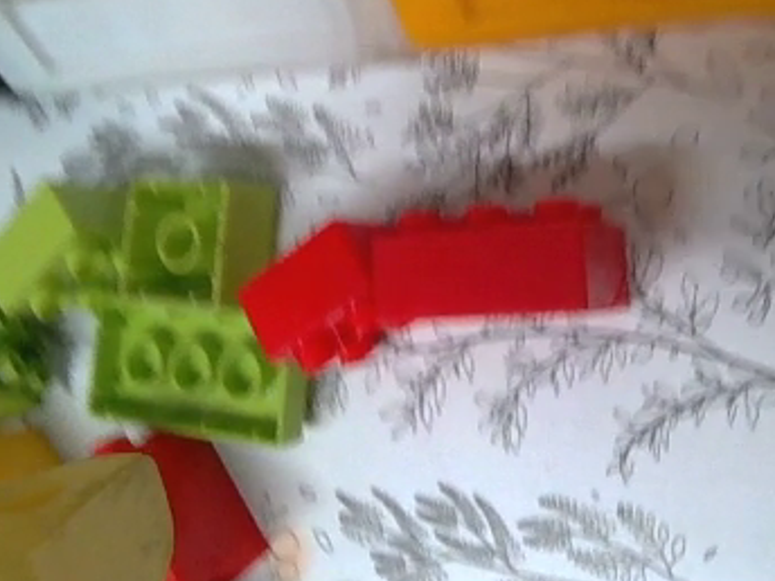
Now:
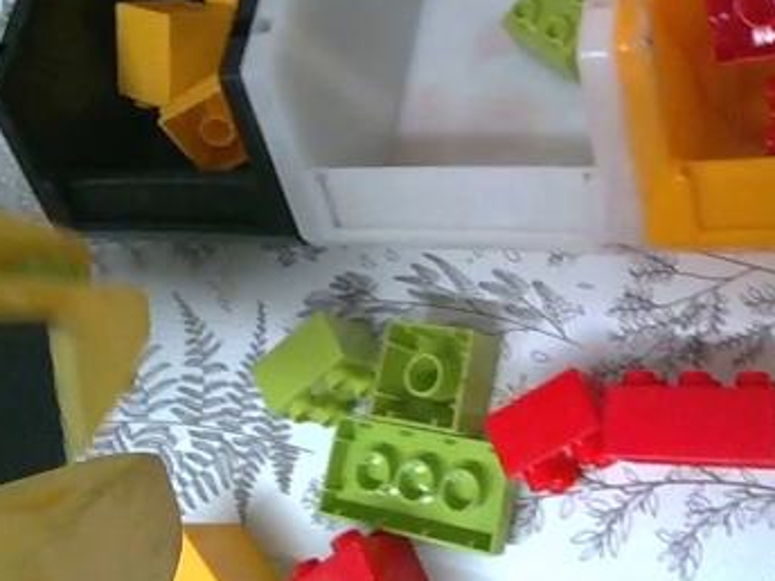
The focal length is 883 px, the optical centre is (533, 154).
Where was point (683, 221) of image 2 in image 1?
[445, 10]
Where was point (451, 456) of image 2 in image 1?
[229, 333]
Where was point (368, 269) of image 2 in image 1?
[127, 117]
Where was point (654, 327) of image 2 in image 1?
[457, 152]
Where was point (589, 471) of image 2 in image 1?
[393, 334]
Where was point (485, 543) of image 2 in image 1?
[271, 432]
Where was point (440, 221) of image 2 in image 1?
[163, 49]
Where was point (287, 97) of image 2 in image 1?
out of view
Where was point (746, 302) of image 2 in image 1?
[564, 107]
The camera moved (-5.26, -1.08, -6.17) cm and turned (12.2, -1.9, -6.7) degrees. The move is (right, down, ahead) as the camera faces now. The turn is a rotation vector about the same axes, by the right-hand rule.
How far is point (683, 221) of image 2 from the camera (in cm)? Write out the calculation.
In image 1: (445, 10)
Lens distortion: small
Corrected for the turn = (445, 10) rotated by (-12.2, 1.9, 6.7) degrees = (482, 192)
Disparity in x = 482 - 683 = -201 px
Pixels from centre = 482 - 533 = -51 px
Depth = (focal length · move right - pixels from centre · move ahead) / disparity = (883 · (-5.26) - (-51) · (-6.17)) / (-201) = (-4644.58 - 314.67) / (-201) = -4959.25 / (-201) = 24.7 cm
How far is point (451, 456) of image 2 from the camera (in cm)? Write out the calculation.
In image 1: (229, 333)
Lens distortion: small
Corrected for the turn = (229, 333) rotated by (-12.2, 1.9, 6.7) degrees = (212, 499)
Disparity in x = 212 - 451 = -239 px
Pixels from centre = 212 - 533 = -321 px
Depth = (focal length · move right - pixels from centre · move ahead) / disparity = (883 · (-5.26) - (-321) · (-6.17)) / (-239) = (-4644.58 - 1980.57) / (-239) = -6625.15 / (-239) = 27.7 cm
